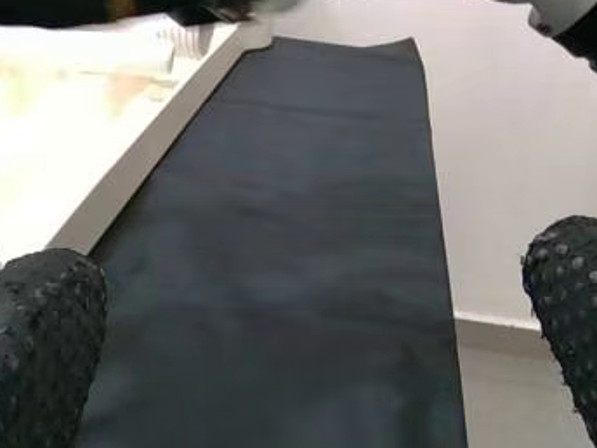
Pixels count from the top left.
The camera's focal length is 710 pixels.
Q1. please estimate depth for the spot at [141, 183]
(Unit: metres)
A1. ~0.414 m

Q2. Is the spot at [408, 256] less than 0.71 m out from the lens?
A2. yes

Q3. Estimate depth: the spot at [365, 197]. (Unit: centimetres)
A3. ~45.0 cm

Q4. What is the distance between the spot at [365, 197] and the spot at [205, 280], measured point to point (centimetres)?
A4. ~14.0 cm

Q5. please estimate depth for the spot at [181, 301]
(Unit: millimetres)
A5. ~336 mm

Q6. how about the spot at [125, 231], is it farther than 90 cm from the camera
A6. no

